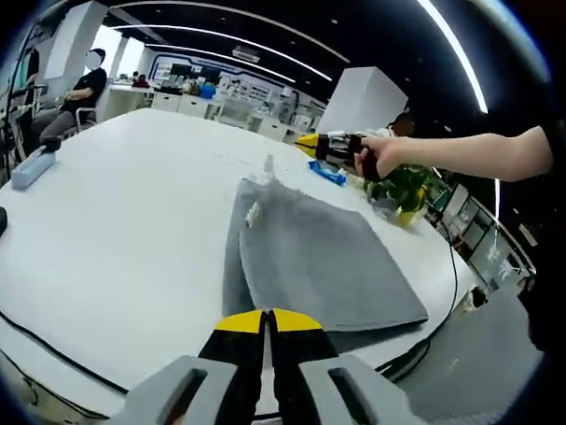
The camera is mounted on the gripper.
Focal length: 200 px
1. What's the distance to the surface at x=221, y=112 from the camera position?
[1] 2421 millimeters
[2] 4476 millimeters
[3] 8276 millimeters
1
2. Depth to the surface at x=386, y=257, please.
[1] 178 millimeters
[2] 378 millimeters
2
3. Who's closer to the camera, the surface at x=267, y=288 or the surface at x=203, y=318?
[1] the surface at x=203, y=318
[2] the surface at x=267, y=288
1
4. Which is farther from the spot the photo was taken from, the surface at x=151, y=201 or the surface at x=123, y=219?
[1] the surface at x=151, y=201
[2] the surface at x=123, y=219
1
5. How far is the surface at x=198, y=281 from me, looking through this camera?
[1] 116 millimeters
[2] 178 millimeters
2
